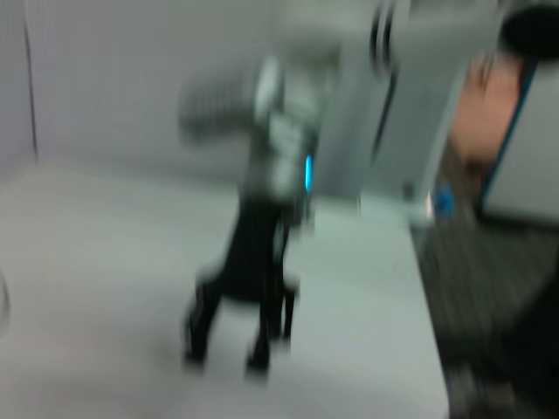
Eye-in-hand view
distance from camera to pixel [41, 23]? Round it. Roughly 75 cm.
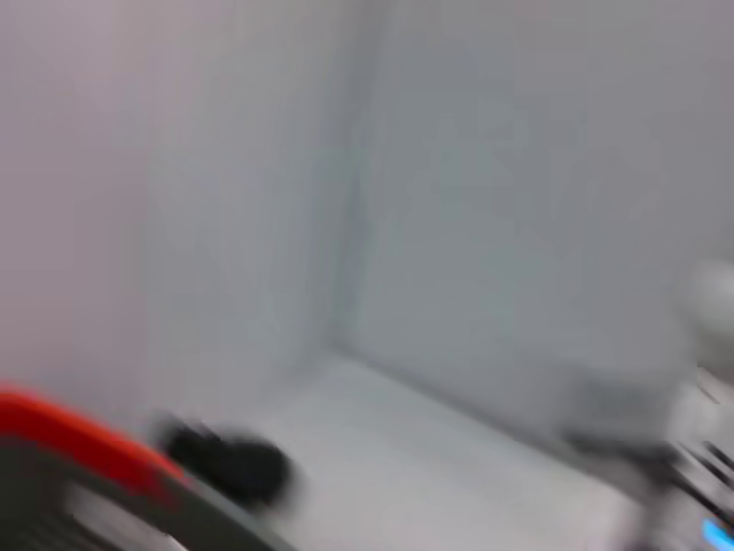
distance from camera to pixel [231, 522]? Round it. Roughly 36 cm.
